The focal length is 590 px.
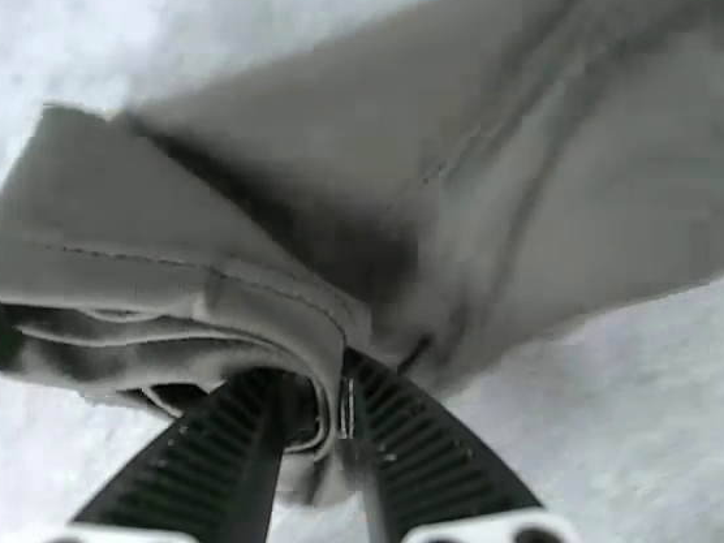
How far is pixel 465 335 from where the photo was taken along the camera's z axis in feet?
0.69

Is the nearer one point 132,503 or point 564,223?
point 132,503

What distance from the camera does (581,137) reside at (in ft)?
0.61

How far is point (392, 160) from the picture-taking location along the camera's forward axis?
0.19 m

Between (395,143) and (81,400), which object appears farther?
(81,400)

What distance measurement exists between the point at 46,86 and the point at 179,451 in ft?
0.51

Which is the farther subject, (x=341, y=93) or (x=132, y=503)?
(x=341, y=93)

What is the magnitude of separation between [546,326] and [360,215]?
2.99 inches

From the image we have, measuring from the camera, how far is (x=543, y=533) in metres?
0.08

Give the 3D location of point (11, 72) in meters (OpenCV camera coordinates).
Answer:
(-0.117, -0.067, 0.193)

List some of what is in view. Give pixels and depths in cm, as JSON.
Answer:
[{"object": "olive shirt", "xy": [487, 171], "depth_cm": 19.1}]

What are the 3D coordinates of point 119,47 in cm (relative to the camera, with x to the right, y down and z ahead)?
(-8.0, -7.4, 19.1)

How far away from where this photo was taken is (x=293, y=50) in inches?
7.51

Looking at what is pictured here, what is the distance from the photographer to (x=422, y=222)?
198mm

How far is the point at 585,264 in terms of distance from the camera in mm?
200

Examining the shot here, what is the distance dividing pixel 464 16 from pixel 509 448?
0.550ft

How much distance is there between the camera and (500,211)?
0.639 feet

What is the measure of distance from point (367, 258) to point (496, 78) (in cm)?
7.0
